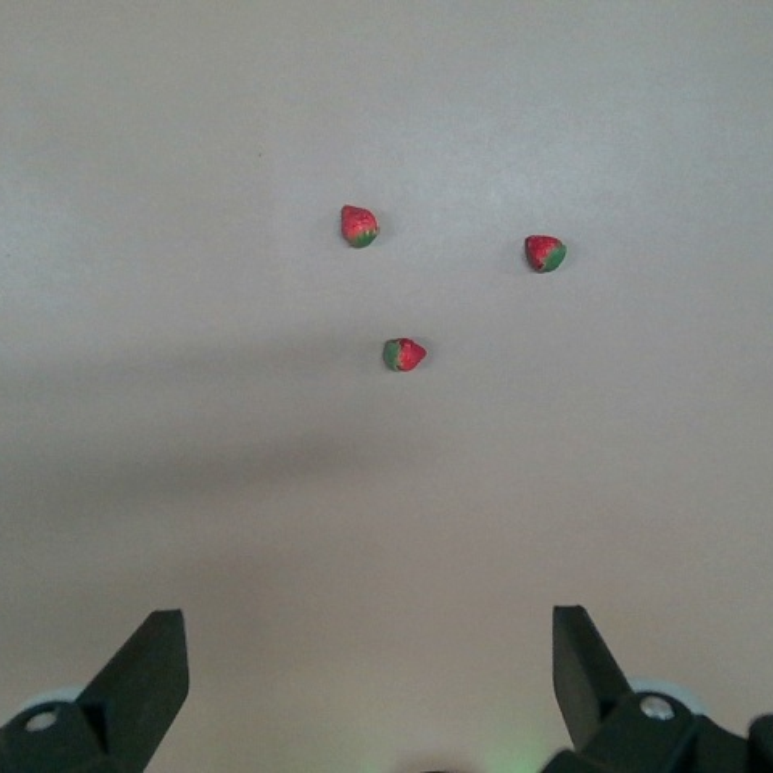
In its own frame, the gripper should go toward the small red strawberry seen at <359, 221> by 31 mm left and 162 mm up.
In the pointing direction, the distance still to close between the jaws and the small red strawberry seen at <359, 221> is 410 mm.
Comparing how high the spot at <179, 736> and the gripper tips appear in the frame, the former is lower.
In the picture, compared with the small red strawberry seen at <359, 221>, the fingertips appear lower.
